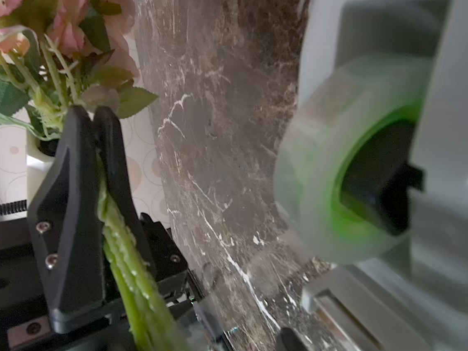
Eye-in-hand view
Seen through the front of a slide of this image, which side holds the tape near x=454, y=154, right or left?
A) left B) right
B
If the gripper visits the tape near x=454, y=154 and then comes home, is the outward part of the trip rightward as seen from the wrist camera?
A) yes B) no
A
